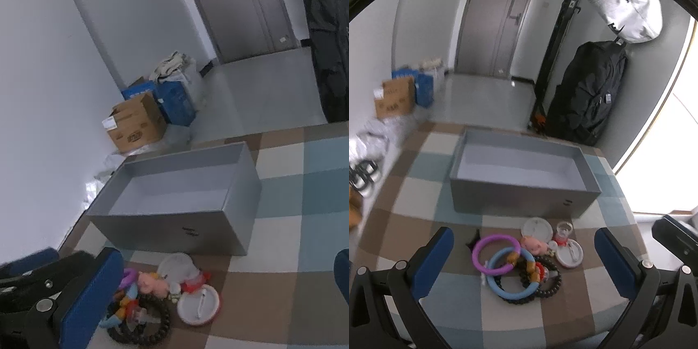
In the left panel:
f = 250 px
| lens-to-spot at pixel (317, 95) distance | 4 ft |
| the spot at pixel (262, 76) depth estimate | 6 ft |
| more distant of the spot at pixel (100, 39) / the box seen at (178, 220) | The spot at pixel (100, 39) |
